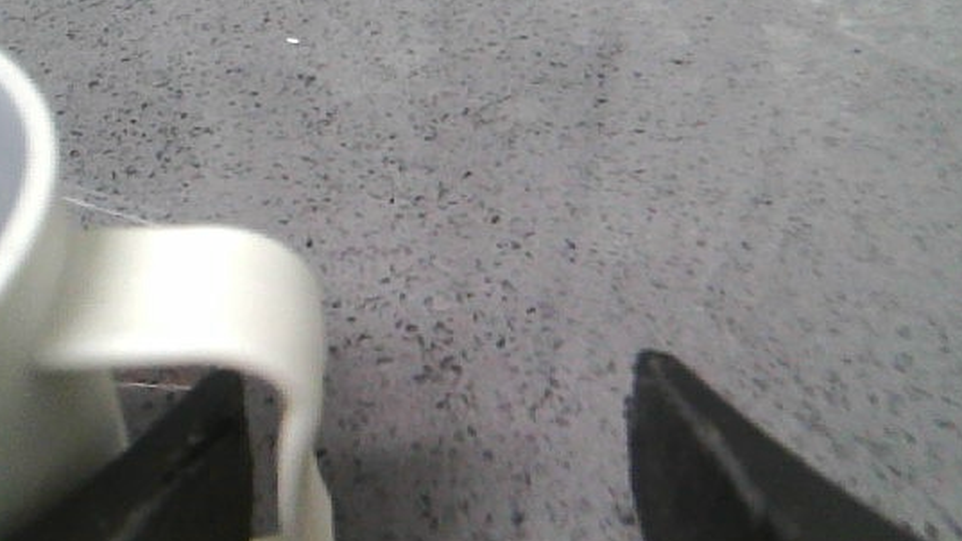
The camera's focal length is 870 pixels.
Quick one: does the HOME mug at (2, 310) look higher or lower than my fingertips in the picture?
In the picture, the HOME mug at (2, 310) appears higher than the fingertips.
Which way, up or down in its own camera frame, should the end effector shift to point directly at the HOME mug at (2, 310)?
The answer is up.
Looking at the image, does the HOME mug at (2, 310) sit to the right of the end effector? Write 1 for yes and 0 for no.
0
